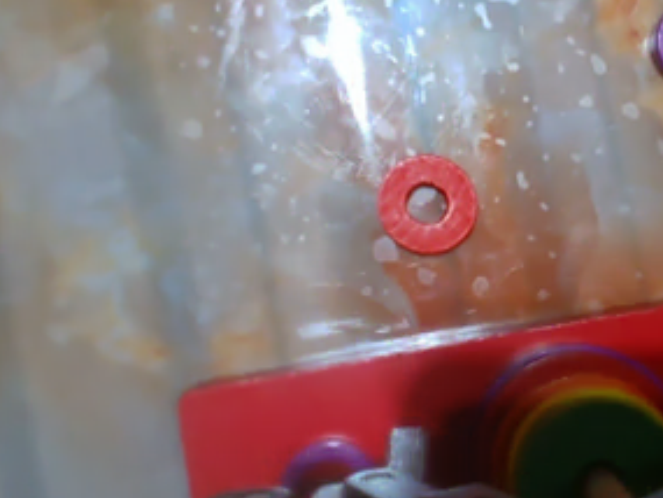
The camera sees the surface at x=129, y=380 at a depth of 0.266 m.
The range from the camera to the surface at x=599, y=98 is 0.254 m.
Looking through the camera, the surface at x=606, y=259 is about 0.256 m away.
